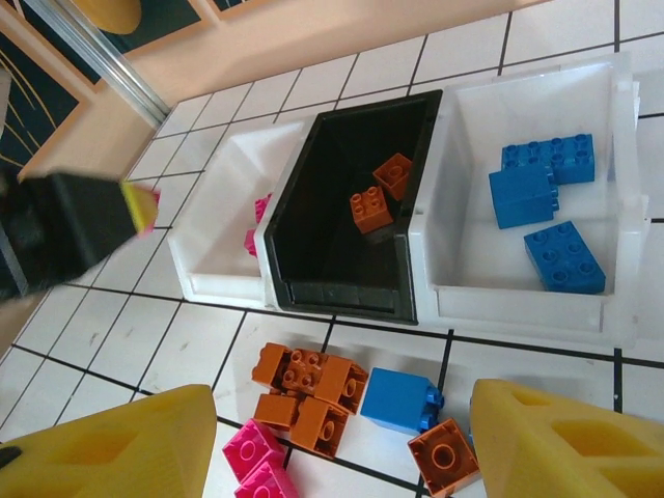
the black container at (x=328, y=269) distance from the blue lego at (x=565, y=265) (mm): 191
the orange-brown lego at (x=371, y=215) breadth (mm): 30
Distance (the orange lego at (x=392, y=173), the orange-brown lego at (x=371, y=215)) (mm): 49
